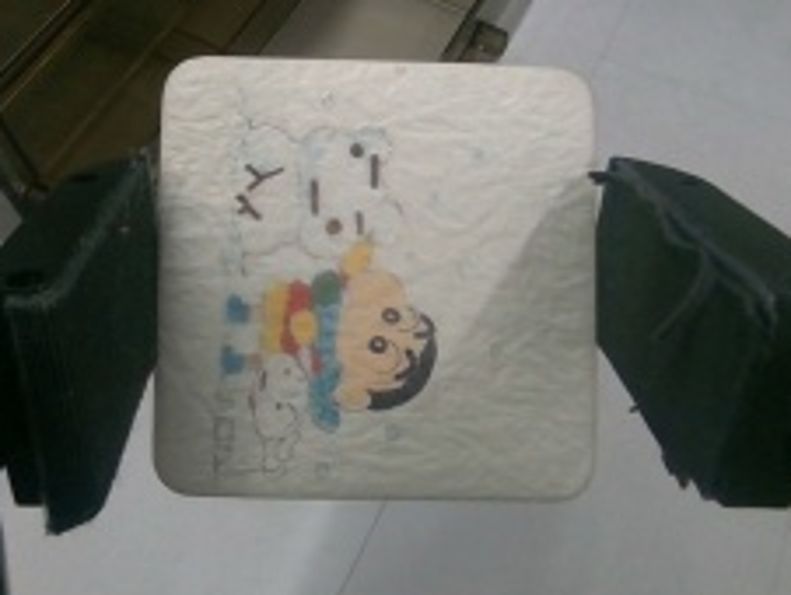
Q1. Check whether the width of the square cartoon coaster is under 2.7 centimetres. Yes or no?
A1. no

Q2. Camera-to-square cartoon coaster range in centimeters? Digits only.
A2. 10

